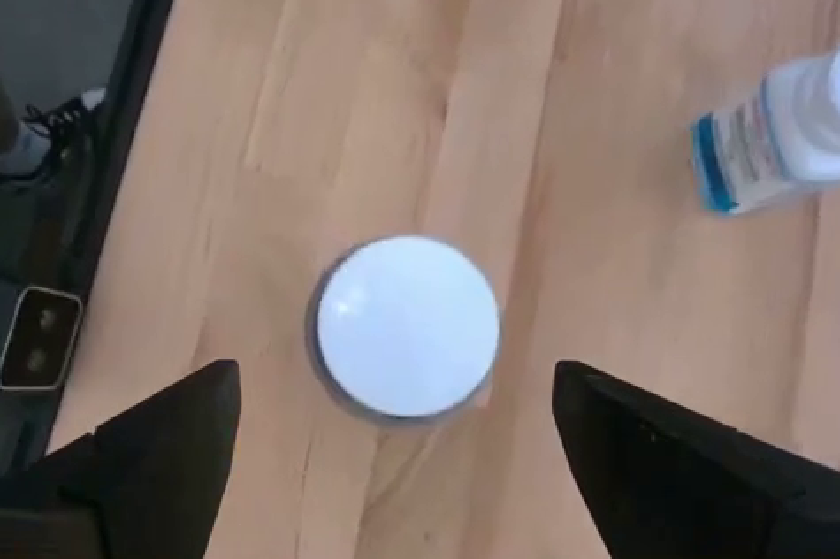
With respect to the gripper tips, the lateral displacement of the white-capped bottle at (x=803, y=138) is 16 cm right.
To face the white-capped bottle at (x=803, y=138) head-on, the arm should shift in its camera frame up.
The white cap at (x=407, y=326) is located 4 cm from the end effector's fingertips.
The distance from the camera to the white-capped bottle at (x=803, y=138) comes out to 21 cm.
